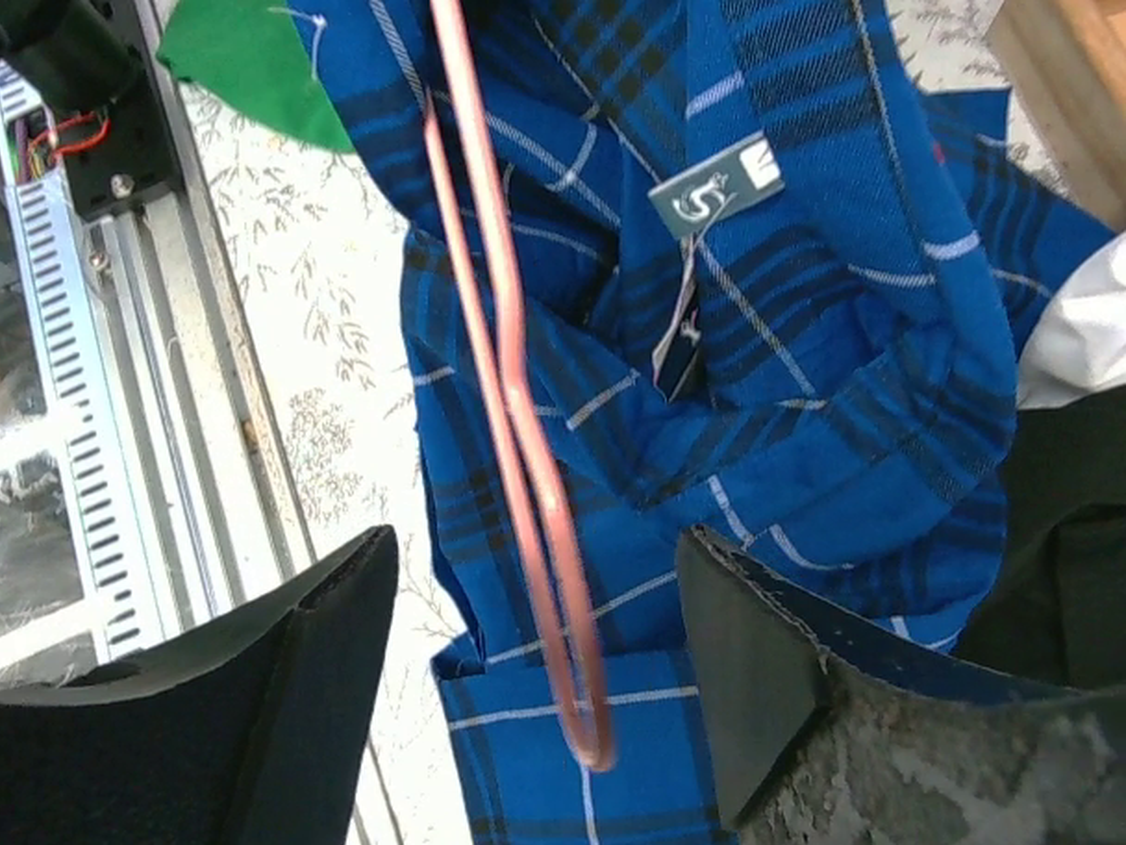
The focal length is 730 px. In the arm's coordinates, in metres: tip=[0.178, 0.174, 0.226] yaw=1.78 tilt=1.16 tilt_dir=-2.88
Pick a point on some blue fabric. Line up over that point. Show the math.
Blue fabric: at (873, 297)
Where the gripper would land: (585, 598)
Offset right in the image ≈ 0.090 m
Offset up in the image ≈ 0.075 m
Image right, in the arm's axes = (cos(yaw), sin(yaw)) = (cos(1.78), sin(1.78)) = (-0.208, 0.978)
Image up, in the arm's axes = (-sin(yaw), cos(yaw)) = (-0.978, -0.208)
Move = offset right × image right + offset up × image up = 0.090 × (-0.208, 0.978) + 0.075 × (-0.978, -0.208) = (-0.092, 0.072) m
Target = tip + move = (0.178, 0.174) + (-0.092, 0.072) = (0.086, 0.246) m
Length of the move = √((-0.092)² + 0.072²) = 0.117 m
Lined up to begin with (within 0.02 m)? 0.117 ≥ 0.02, so no
